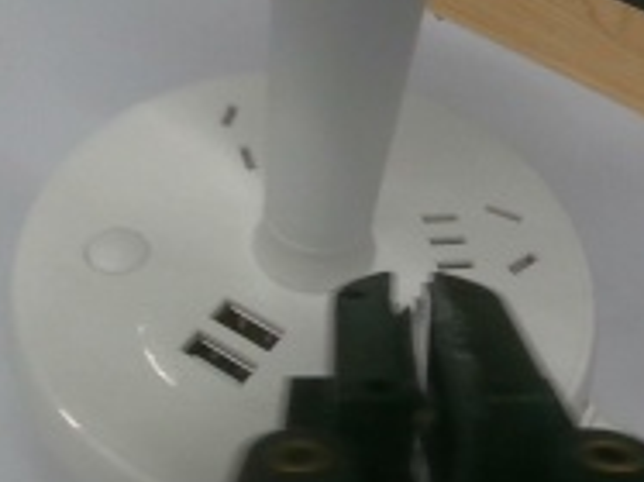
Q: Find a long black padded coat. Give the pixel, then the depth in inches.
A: no long black padded coat in this image
Q: Give the pixel coordinates of a round button.
A: (118, 253)
Q: i need the depth for the surface at (198, 280)
Measure in inches. Leave out the unit.
A: 5.6
